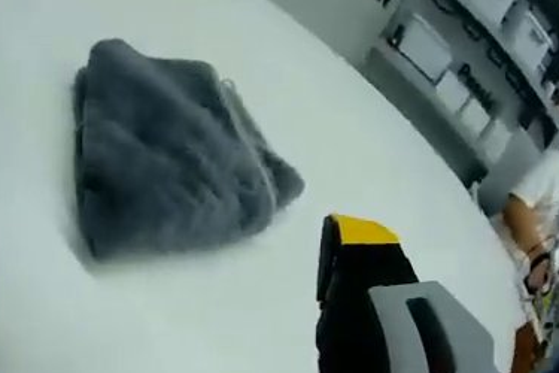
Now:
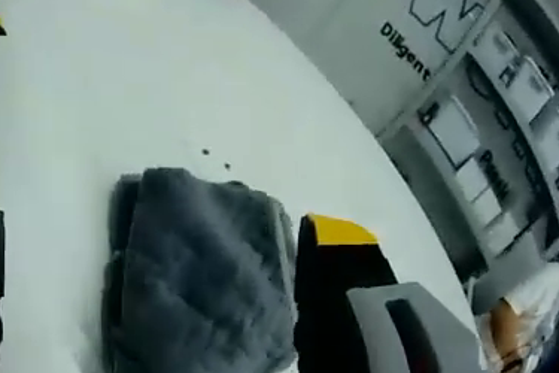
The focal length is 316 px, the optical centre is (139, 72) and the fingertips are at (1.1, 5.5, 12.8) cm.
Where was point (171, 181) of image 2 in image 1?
[113, 47]
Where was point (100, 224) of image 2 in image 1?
[65, 108]
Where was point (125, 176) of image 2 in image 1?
[81, 69]
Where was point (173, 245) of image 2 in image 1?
[119, 92]
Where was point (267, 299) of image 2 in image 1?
[219, 138]
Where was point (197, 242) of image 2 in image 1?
[139, 88]
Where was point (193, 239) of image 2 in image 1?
[135, 86]
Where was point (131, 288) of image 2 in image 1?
[91, 133]
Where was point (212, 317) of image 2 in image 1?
[164, 146]
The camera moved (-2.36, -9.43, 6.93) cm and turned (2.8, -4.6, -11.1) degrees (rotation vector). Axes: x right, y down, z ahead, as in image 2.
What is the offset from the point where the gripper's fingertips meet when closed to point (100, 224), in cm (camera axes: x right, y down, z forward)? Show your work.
Match in image 1: (65, 108)
Lens distortion: too large to triangulate
Estimated depth ≈ 25.6 cm
Right of the camera ≈ -3.4 cm
Down from the camera ≈ 13.5 cm
From the fingertips = (right, down, depth) − fingertips = (-3.4, 13.5, 25.6) − (1.1, 5.5, 12.8) = (-4.5, 8.0, 12.8) cm
Would the fingertips close on that exact spot? no
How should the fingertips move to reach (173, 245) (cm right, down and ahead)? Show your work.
Match in image 1: (119, 92)
Lens distortion: too large to triangulate
Estimated depth ≈ 20.0 cm
Right of the camera ≈ 2.5 cm
Down from the camera ≈ 12.3 cm
From the fingertips = (right, down, depth) − fingertips = (2.5, 12.3, 20.0) − (1.1, 5.5, 12.8) = (1.4, 6.8, 7.2) cm
Would the fingertips close on that exact spot? no
